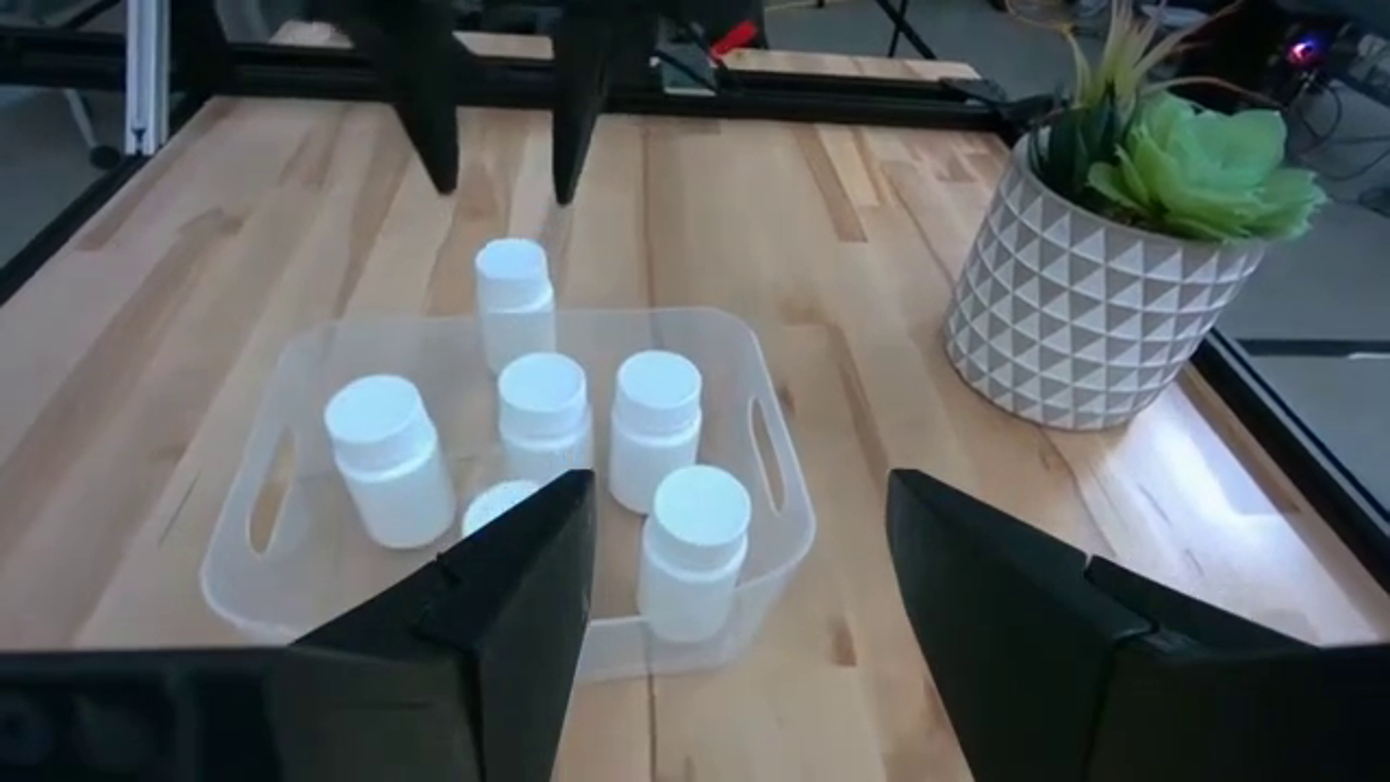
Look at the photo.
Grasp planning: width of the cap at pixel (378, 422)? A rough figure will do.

3 cm.

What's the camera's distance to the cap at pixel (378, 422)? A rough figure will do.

27 cm.

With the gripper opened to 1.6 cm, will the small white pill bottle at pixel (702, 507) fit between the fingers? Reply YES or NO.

NO.

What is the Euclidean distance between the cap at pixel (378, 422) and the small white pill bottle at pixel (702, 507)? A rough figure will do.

13 cm.

